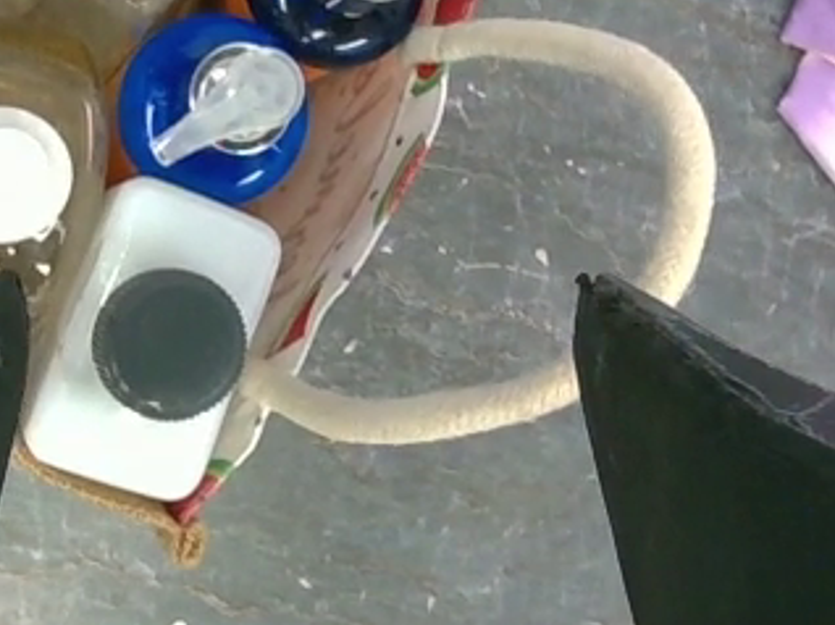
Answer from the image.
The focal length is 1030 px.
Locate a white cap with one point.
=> [1, 172]
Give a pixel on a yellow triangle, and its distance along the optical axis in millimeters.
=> I don't see the yellow triangle anywhere in the frame.
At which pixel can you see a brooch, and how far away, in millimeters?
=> No brooch in view, so I can't say.
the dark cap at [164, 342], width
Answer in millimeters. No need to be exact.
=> Something like 35 mm.
